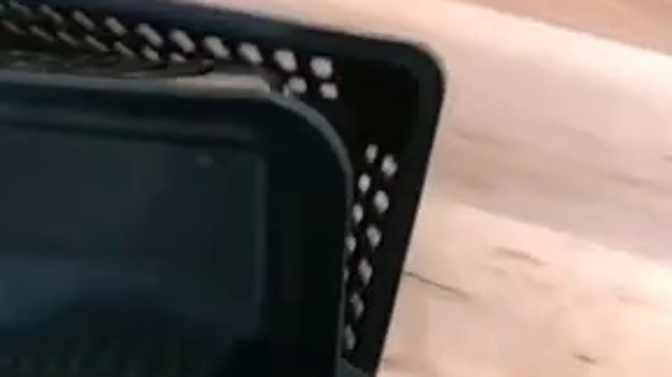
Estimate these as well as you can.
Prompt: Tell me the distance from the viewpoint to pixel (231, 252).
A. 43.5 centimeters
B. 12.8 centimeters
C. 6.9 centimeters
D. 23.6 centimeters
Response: B

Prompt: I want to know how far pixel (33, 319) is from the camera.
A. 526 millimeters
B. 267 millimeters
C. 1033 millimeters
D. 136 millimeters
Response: D

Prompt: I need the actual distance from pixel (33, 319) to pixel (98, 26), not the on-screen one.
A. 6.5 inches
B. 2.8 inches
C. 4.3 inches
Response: B

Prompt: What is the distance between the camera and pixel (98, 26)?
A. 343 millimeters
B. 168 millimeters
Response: B

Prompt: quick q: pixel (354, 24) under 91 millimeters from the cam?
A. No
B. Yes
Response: A

